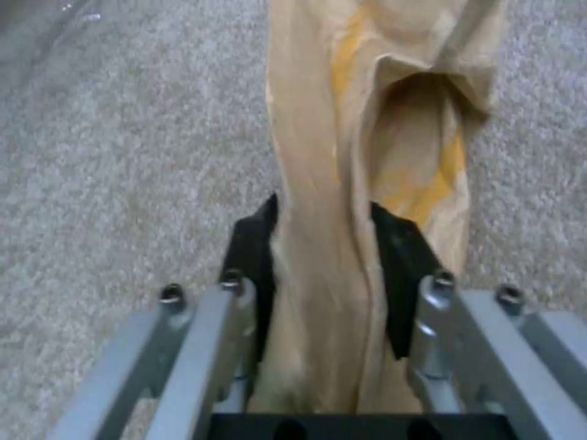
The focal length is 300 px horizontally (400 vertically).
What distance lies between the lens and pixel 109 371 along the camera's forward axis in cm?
5.9

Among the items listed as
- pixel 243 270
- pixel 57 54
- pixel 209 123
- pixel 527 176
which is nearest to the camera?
pixel 243 270

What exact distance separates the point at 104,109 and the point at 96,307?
4.26 inches

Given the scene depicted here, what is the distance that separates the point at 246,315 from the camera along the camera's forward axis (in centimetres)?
7.8

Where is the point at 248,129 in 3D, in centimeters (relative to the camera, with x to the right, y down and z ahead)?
(-2.6, -3.9, 16.7)

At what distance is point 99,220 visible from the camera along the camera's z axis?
162 millimetres

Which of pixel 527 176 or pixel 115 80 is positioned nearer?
pixel 527 176

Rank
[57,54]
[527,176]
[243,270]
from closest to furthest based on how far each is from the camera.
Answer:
[243,270] < [527,176] < [57,54]

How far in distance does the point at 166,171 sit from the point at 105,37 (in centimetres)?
13.3

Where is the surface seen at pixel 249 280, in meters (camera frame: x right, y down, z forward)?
(-0.012, 0.012, 0.083)

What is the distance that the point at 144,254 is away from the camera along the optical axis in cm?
14.8

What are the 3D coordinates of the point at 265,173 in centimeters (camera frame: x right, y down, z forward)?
(-1.5, -1.9, 15.3)

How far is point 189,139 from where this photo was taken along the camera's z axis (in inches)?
6.79

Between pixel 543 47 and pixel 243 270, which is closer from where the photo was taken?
pixel 243 270

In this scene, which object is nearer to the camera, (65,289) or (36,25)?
(65,289)

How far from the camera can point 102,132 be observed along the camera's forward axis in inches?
7.47

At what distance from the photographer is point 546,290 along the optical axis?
0.109m

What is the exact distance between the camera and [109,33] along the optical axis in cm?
23.3

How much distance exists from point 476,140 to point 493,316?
0.091m

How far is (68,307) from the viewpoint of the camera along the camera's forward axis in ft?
0.478

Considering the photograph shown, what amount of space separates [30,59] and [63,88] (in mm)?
53

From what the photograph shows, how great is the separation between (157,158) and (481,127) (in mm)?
170

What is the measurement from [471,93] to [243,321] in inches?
4.94
